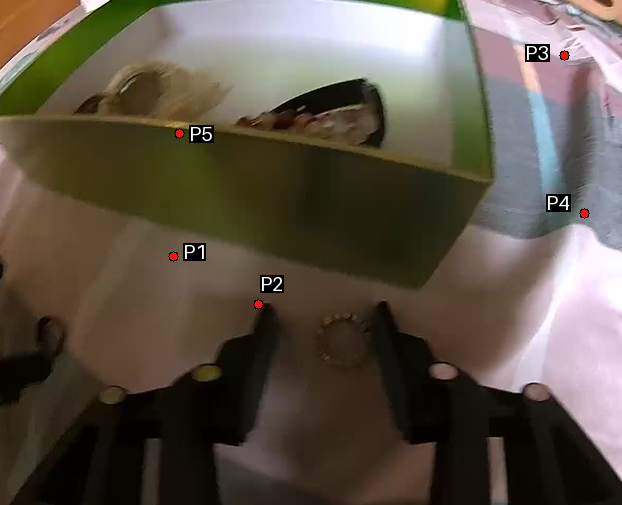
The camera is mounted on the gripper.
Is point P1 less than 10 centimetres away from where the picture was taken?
no

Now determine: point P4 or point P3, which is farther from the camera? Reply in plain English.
From the camera's viewpoint, the farther of point P4 and point P3 is point P3.

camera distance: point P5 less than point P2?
yes

